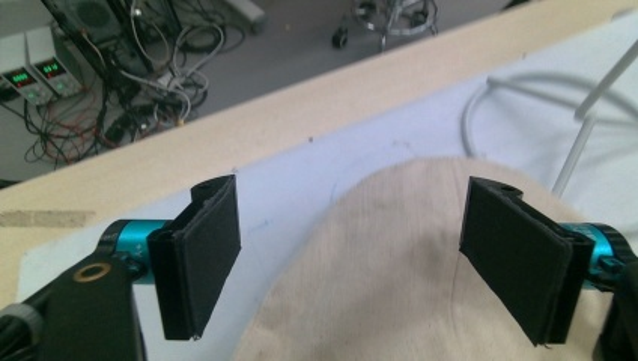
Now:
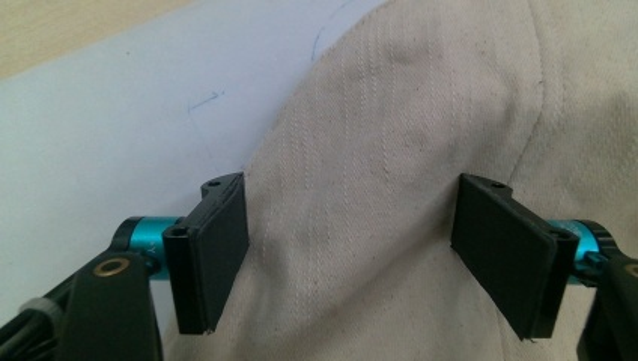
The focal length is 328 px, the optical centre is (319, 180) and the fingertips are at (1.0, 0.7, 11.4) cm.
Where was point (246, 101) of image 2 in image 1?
[286, 227]
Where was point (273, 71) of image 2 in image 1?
[304, 207]
